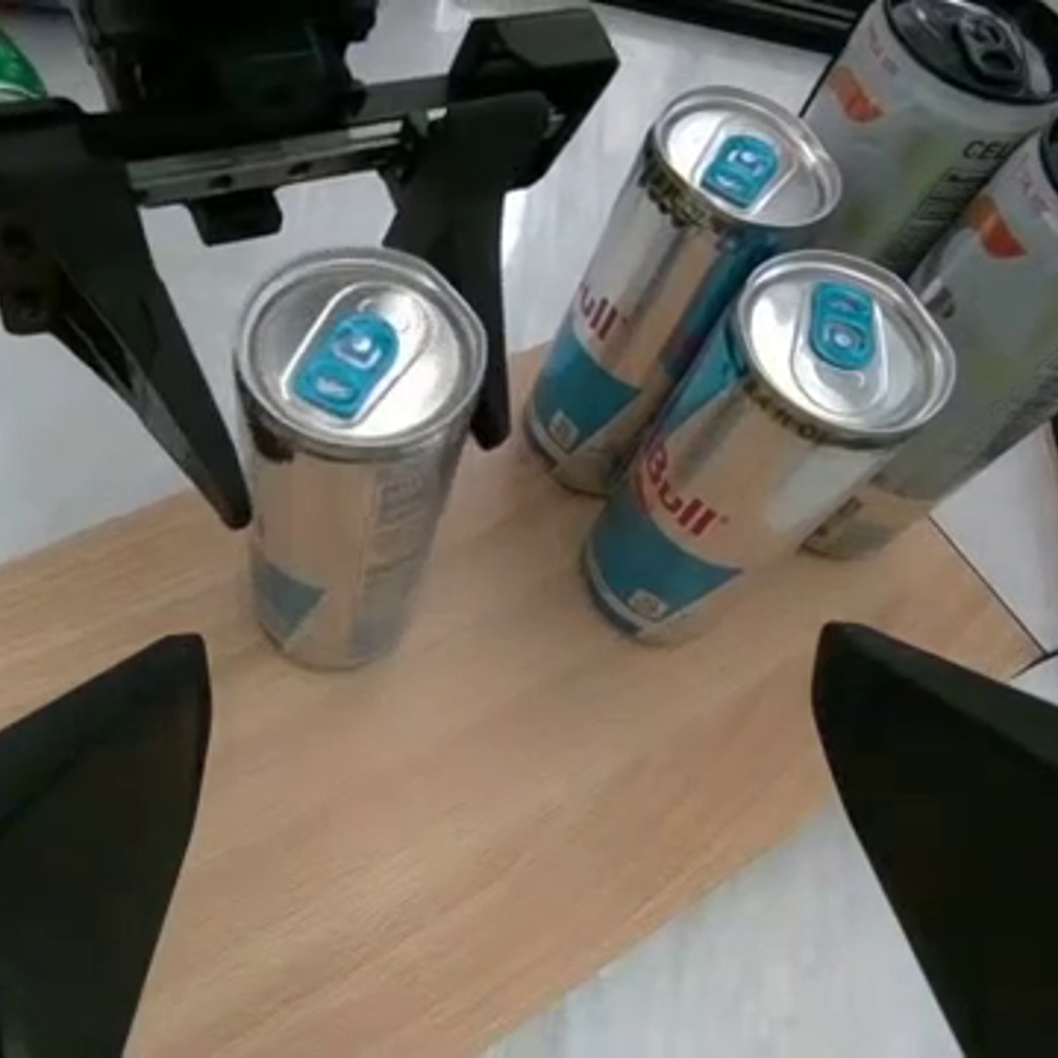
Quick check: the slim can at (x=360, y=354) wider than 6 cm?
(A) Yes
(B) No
(B)
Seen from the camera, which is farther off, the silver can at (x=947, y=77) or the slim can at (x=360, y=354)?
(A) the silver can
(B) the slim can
(A)
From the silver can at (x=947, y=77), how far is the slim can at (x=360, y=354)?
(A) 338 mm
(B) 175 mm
(B)
